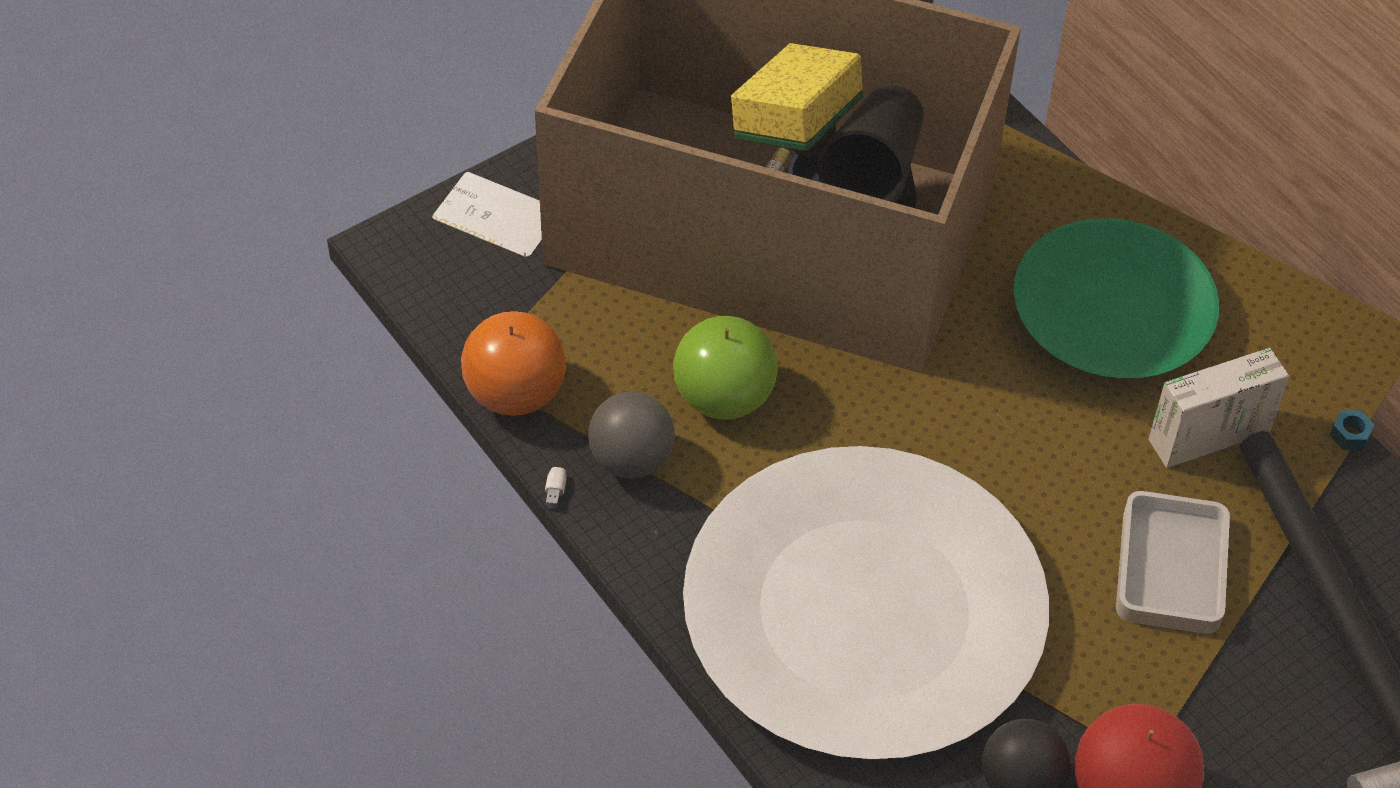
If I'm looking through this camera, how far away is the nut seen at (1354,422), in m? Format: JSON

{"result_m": 1.78}

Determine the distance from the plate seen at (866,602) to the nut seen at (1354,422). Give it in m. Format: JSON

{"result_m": 0.39}

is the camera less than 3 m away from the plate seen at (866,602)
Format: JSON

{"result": true}

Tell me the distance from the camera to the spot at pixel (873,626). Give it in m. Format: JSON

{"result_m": 1.68}

